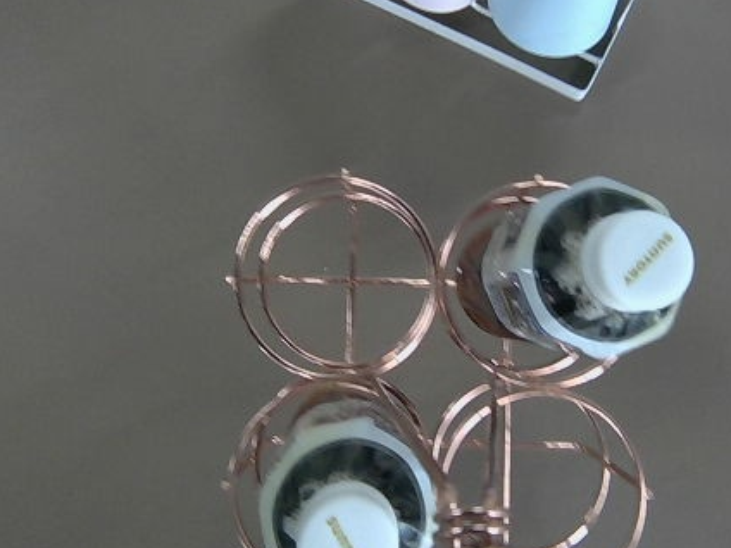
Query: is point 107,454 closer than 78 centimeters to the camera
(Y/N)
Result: Y
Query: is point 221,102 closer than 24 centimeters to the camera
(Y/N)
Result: N
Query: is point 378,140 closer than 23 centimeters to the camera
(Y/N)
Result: N
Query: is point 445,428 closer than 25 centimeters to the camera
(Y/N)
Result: N
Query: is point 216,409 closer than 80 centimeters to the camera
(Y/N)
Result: Y
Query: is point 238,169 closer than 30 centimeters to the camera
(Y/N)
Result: N
